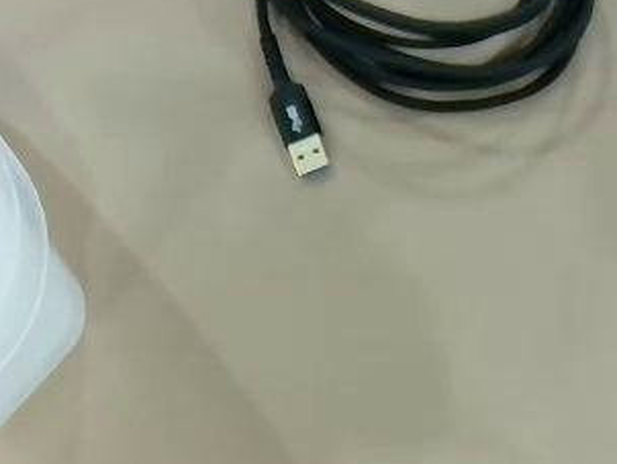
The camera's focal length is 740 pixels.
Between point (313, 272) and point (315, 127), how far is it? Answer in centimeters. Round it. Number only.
5
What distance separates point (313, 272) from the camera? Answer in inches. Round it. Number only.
10
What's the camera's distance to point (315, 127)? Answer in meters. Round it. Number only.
0.27
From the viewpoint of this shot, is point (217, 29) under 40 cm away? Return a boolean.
True
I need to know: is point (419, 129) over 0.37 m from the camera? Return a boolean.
False
